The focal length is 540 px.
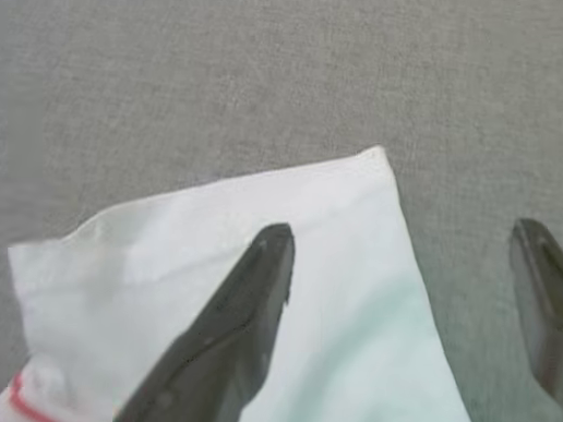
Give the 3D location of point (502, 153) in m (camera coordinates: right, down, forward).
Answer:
(0.083, -0.022, 0.192)

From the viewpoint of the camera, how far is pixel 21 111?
23.8cm

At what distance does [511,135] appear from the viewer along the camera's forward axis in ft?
0.636

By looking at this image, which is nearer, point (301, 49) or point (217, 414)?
point (217, 414)

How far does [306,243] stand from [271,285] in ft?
0.324

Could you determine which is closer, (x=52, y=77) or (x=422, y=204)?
(x=422, y=204)

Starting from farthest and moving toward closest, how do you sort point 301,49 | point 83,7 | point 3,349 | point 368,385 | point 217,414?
point 83,7 > point 301,49 > point 3,349 > point 368,385 > point 217,414

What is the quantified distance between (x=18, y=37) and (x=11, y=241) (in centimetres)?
9.6

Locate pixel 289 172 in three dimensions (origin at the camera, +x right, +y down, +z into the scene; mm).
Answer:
(3, -14, 205)

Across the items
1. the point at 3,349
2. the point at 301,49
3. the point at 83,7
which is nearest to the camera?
the point at 3,349

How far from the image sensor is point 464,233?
7.24 inches

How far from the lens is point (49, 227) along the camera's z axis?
0.706ft

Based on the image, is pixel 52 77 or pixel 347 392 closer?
pixel 347 392

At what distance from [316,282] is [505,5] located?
14.6 centimetres

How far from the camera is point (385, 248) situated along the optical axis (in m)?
0.186

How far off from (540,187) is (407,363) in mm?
80

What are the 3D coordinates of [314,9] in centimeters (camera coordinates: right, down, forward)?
(1.4, -8.8, 23.4)

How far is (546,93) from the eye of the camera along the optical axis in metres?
0.198

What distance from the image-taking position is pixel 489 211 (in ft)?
0.607

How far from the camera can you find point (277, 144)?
0.211 meters

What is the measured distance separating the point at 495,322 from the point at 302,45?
13.6 centimetres

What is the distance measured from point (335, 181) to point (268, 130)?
1.36 inches

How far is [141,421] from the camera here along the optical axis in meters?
0.071
